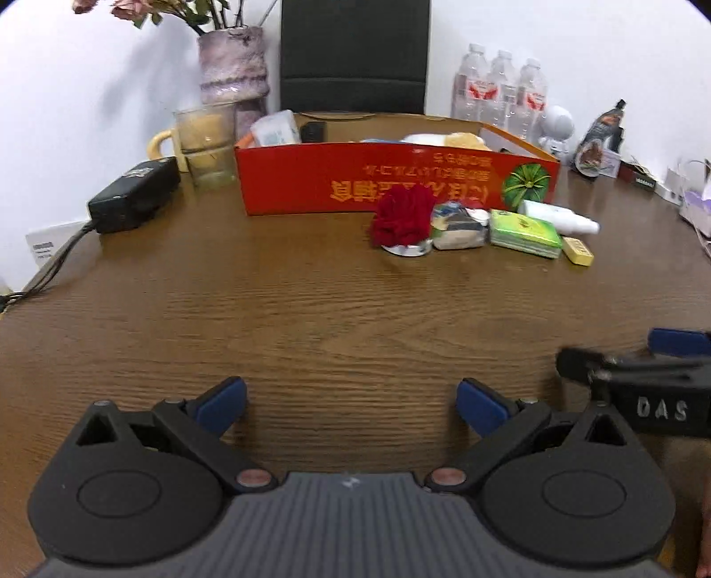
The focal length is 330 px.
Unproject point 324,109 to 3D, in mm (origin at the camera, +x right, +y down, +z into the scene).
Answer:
(-51, -330, 507)

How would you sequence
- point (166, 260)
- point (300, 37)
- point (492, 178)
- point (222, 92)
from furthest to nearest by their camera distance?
1. point (222, 92)
2. point (300, 37)
3. point (492, 178)
4. point (166, 260)

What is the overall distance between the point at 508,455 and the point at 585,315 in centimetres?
19.1

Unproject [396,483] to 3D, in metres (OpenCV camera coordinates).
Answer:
(0.008, 0.036, 0.058)

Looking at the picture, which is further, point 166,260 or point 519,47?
point 519,47

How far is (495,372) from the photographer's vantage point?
0.165 metres

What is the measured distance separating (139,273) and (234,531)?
256 mm

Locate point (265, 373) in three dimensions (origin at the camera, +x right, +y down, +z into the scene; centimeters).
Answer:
(-4.6, 3.8, 16.5)

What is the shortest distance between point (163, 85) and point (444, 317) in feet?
2.483

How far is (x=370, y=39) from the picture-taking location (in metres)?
0.426

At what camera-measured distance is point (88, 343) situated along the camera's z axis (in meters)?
0.172

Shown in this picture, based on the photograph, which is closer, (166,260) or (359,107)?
(166,260)

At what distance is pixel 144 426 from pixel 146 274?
199 millimetres

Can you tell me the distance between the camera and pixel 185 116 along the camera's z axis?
1.035ft

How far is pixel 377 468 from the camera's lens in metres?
0.126

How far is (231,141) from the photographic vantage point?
0.362m

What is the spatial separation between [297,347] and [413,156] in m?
0.202

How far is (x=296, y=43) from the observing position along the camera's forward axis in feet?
1.401

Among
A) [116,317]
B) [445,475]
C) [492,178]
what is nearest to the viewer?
[445,475]

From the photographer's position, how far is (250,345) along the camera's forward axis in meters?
0.180

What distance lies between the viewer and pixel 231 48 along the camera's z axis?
41.3 centimetres
